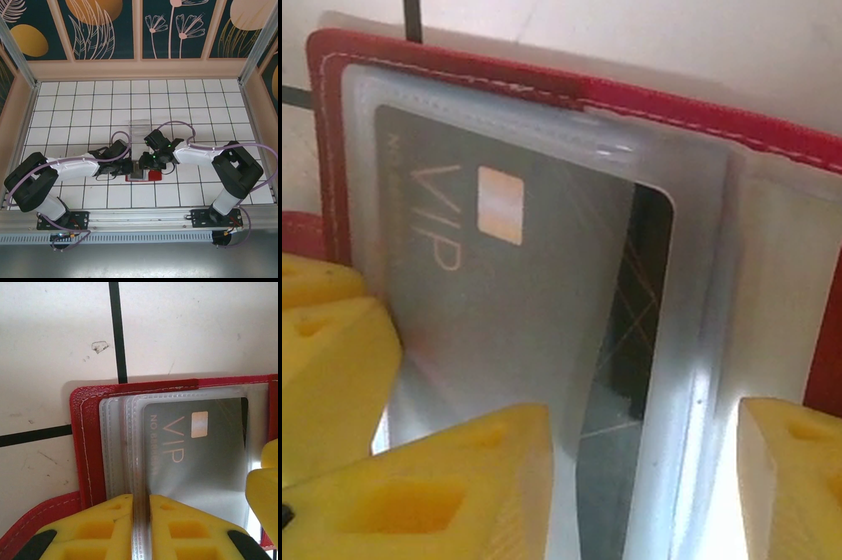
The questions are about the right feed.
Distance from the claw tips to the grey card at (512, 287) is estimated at 3.0 cm.
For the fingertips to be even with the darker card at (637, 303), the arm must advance 0.7 cm.
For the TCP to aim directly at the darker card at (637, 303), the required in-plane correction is 0.1 cm left and 1.8 cm up.
